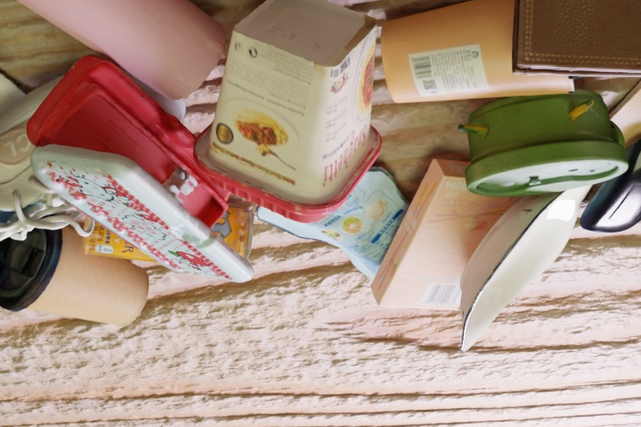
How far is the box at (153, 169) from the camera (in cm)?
60.9
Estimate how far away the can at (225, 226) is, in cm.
77.6
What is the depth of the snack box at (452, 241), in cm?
76.7
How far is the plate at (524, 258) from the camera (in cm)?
75.3
